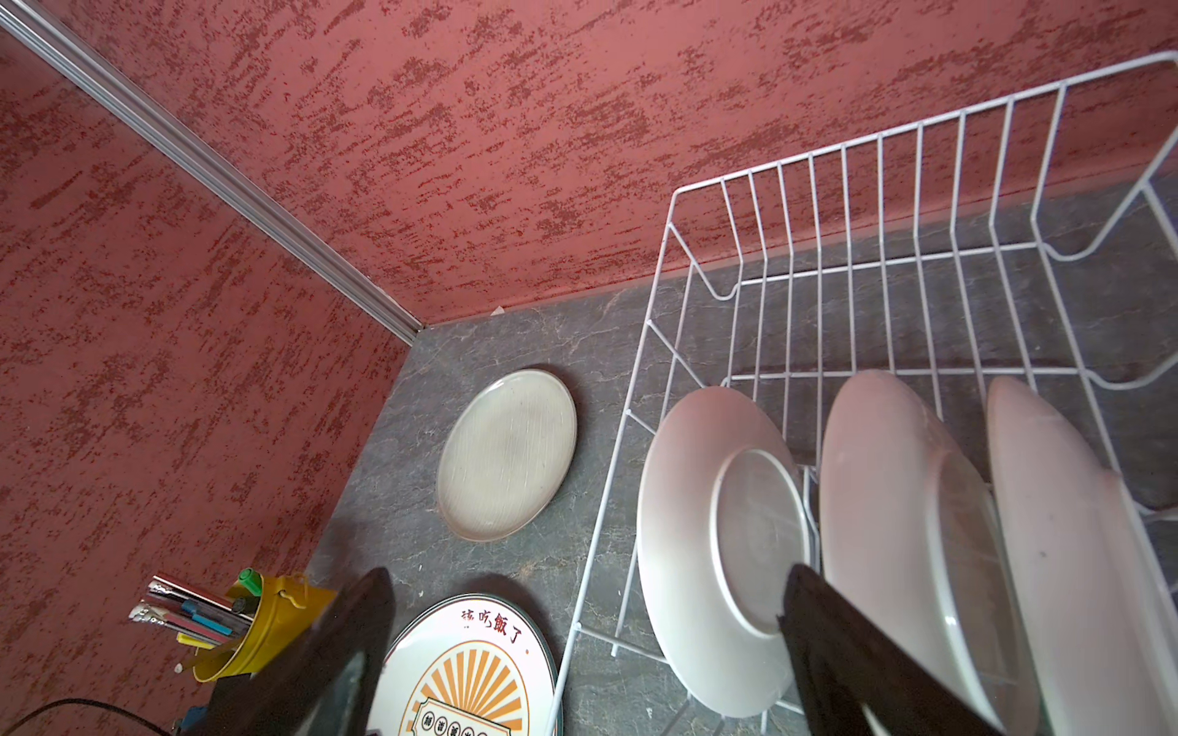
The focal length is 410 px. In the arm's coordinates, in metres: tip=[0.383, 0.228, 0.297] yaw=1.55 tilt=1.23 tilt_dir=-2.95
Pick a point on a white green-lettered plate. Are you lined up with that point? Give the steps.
White green-lettered plate: at (468, 678)
Where the gripper would land if it went straight down: (773, 683)
Gap right in the picture ≈ -0.280 m
Gap up in the picture ≈ 0.016 m
Picture right, in the arm's axes = (cos(yaw), sin(yaw)) = (cos(1.55), sin(1.55)) = (0.021, 1.000)
Picture up, in the arm's axes = (-sin(yaw), cos(yaw)) = (-1.000, 0.021)
Move = gap right × picture right + gap up × picture up = -0.280 × (0.021, 1.000) + 0.016 × (-1.000, 0.021) = (-0.022, -0.280) m
Goal = tip + move = (0.383, 0.228) + (-0.022, -0.280) = (0.361, -0.052) m
Length of the move = √((-0.022)² + (-0.280)²) = 0.281 m
Lined up (within 0.02 m)? 0.281 ≥ 0.02, so no
